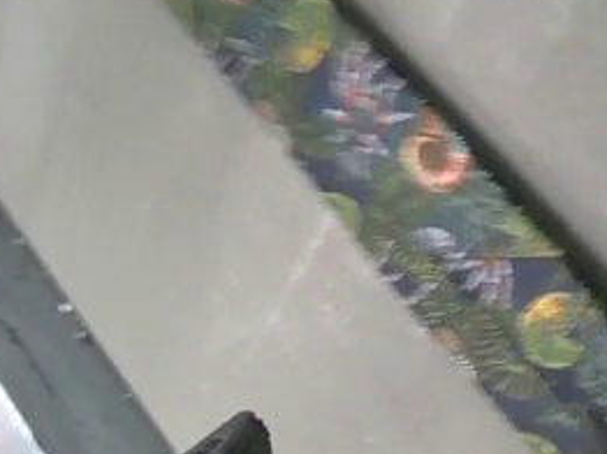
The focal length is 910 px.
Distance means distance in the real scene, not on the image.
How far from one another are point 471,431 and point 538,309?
5.9 centimetres

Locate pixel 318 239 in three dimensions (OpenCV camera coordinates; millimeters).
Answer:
(6, 4, 305)

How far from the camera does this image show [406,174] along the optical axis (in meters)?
0.261

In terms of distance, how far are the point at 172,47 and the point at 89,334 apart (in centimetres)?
17.6

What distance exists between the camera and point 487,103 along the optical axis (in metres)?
0.237

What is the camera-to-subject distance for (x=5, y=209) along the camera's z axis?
0.486 meters

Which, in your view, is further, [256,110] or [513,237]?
[256,110]

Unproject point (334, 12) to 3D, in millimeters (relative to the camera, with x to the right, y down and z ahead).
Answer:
(10, -60, 265)

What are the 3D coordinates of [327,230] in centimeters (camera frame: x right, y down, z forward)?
(0.9, 0.1, 30.0)

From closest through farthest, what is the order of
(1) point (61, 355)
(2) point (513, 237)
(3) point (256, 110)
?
(2) point (513, 237) < (3) point (256, 110) < (1) point (61, 355)

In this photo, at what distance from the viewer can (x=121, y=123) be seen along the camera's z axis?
377 millimetres

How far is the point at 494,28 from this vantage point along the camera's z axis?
0.752 ft

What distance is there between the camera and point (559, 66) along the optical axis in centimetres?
21.7

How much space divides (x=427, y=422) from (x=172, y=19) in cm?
16.4

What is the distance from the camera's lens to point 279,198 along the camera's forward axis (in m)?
0.315

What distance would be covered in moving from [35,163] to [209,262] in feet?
0.425

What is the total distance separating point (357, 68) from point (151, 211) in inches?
5.70

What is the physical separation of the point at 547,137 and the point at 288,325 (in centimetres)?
13.9

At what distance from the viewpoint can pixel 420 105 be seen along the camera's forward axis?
24.9cm

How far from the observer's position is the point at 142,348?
420 millimetres

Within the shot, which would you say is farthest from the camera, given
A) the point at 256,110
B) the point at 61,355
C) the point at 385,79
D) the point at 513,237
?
the point at 61,355

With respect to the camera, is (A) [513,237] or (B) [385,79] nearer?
(A) [513,237]
